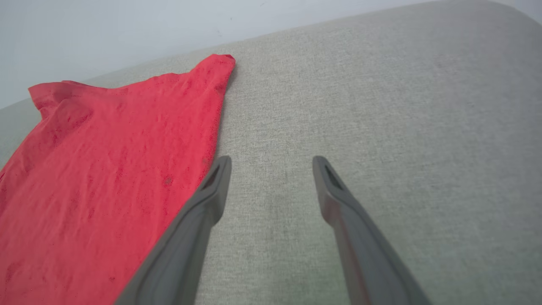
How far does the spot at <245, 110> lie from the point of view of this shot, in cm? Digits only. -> 21.4
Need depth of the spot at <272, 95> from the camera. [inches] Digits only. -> 8.5
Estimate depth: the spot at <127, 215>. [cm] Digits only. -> 17.7
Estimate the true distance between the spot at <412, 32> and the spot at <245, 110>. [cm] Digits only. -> 21.8
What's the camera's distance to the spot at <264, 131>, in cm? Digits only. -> 19.5
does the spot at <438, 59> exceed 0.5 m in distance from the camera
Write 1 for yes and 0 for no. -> 0
